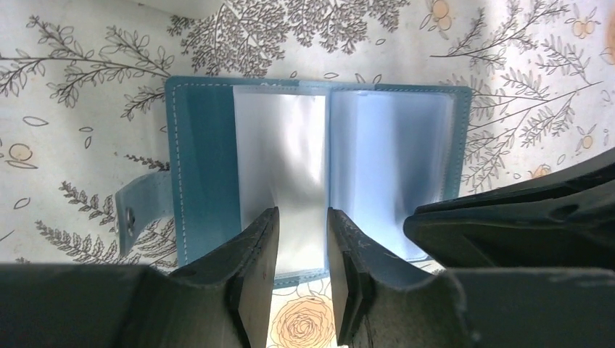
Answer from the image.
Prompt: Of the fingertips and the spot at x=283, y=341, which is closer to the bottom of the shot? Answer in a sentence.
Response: The spot at x=283, y=341 is nearer the bottom of the shot than the fingertips.

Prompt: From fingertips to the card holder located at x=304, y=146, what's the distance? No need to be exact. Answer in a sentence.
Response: The Euclidean distance from the gripper fingertips to the card holder located at x=304, y=146 is 3 centimeters.

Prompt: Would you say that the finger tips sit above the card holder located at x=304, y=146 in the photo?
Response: No.

